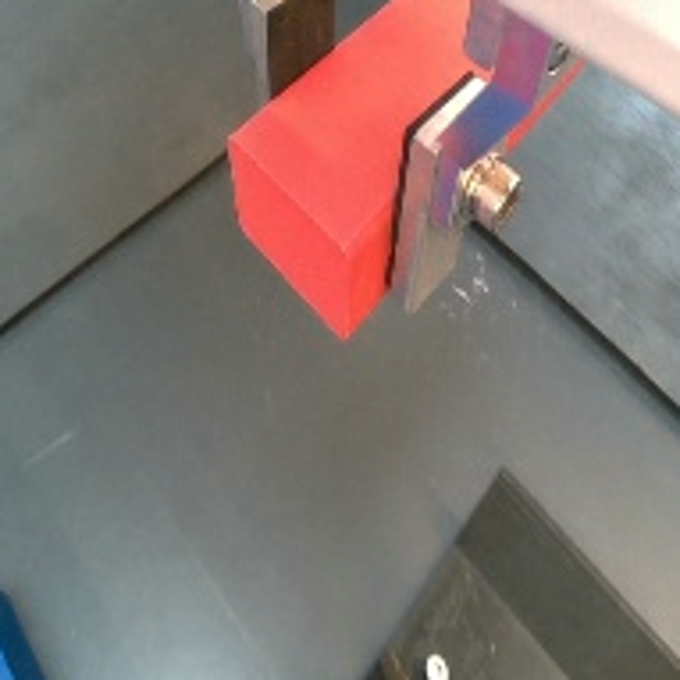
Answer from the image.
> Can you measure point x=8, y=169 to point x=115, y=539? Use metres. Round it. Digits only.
0.17
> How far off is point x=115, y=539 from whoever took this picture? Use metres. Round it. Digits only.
0.29
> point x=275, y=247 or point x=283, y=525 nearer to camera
point x=275, y=247
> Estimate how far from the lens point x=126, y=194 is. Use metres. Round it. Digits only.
0.36
